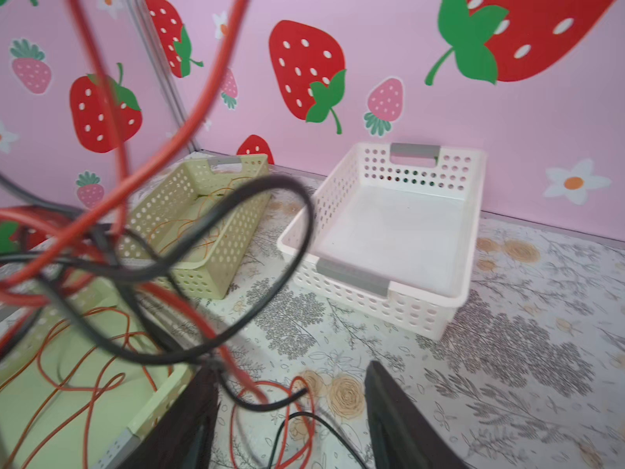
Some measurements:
### How far off is pixel column 308, row 142 from pixel column 136, row 377? In meters, please.
0.511

### Estimate how far pixel column 382, row 27 lies from pixel column 422, row 189 in the physical scene. In meters, please.
0.254

### dist pixel column 30, row 114 to pixel column 391, row 167? In meters, please.
0.784

### Estimate the camera's range to pixel column 30, row 114. In meters, please.
0.527

### From the camera, how far is pixel column 382, row 27? In meters, please.
0.403

### Please determine whether pixel column 532, row 264 is closer to the camera than pixel column 308, row 142.
Yes.

### Which one is closer up, pixel column 422, row 189 or pixel column 136, row 377?
pixel column 136, row 377

### Depth to pixel column 391, row 167, please. In meters, please.
0.496

